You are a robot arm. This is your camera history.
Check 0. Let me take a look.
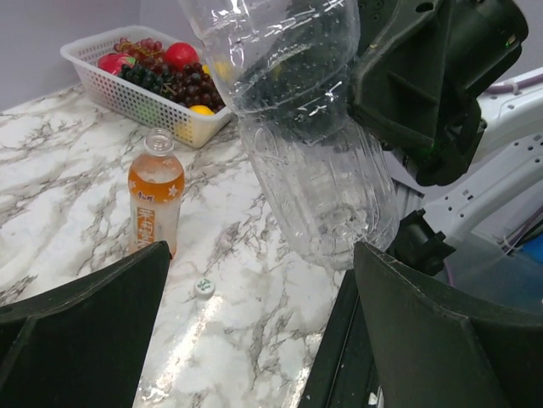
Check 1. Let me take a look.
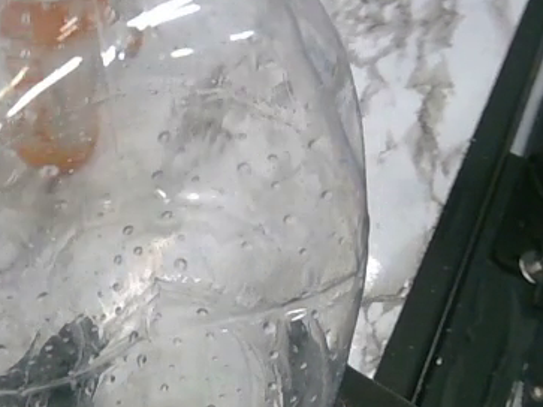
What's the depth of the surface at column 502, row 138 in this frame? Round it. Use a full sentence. Along the camera's viewing axis, the surface at column 502, row 138 is 21 inches out.
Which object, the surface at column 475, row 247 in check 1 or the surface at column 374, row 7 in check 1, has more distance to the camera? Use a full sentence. For the surface at column 475, row 247 in check 1 versus the surface at column 374, row 7 in check 1, the deeper object is the surface at column 374, row 7 in check 1.
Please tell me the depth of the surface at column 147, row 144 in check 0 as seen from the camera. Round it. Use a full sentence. The surface at column 147, row 144 in check 0 lies at roughly 14 inches from the camera.
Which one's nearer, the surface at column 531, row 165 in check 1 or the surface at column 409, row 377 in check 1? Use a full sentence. In the comparison between the surface at column 531, row 165 in check 1 and the surface at column 409, row 377 in check 1, the closer to the camera is the surface at column 409, row 377 in check 1.
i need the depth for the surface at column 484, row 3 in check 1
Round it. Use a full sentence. In camera coordinates, the surface at column 484, row 3 in check 1 has a depth of 24 inches.
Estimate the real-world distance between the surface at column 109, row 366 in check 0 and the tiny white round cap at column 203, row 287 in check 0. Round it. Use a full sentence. The distance of the surface at column 109, row 366 in check 0 from the tiny white round cap at column 203, row 287 in check 0 is about 15 inches.
